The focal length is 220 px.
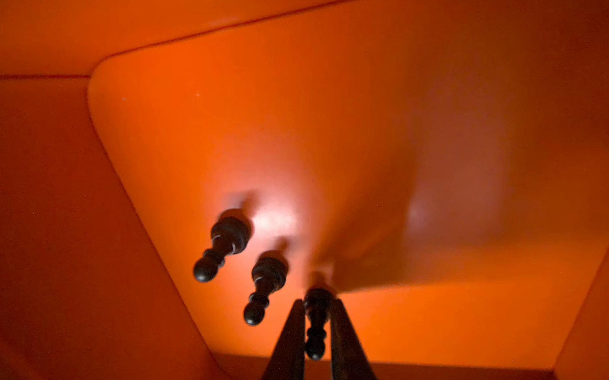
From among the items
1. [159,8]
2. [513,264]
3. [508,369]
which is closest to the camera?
[159,8]

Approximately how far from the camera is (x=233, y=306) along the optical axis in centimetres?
12.1

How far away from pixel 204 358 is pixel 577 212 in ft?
0.615

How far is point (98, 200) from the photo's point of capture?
0.089 metres

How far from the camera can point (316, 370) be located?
0.132m

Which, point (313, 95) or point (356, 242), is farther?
point (356, 242)

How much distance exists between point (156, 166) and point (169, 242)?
3.6 centimetres

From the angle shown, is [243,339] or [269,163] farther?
[243,339]

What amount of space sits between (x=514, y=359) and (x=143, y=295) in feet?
0.576

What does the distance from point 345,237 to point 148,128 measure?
3.32 inches

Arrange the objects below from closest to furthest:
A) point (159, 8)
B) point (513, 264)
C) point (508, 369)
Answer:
point (159, 8)
point (513, 264)
point (508, 369)

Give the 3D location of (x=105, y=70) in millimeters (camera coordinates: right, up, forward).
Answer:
(-67, 38, 79)

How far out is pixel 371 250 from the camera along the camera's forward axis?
90 mm

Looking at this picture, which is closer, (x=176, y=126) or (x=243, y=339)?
(x=176, y=126)

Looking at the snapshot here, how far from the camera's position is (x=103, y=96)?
8.3 cm

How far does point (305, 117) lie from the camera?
0.237 feet

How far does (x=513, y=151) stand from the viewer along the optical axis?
65mm

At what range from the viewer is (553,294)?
0.083 meters

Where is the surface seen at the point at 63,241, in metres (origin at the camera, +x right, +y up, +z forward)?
(-0.080, -0.016, 0.078)

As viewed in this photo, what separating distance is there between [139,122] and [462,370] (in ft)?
0.600

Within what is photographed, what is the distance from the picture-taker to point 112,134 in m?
0.089

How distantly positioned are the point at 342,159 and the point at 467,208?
4.7 cm

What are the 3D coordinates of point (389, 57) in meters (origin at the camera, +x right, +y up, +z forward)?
(0.025, 0.036, 0.061)
